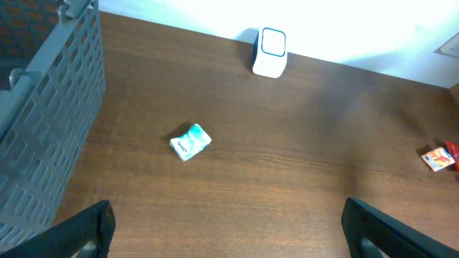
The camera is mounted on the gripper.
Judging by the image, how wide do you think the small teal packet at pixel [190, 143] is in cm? about 4.7 cm
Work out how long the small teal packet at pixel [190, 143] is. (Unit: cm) about 7.4 cm
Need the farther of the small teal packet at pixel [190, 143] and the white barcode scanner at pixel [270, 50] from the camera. the white barcode scanner
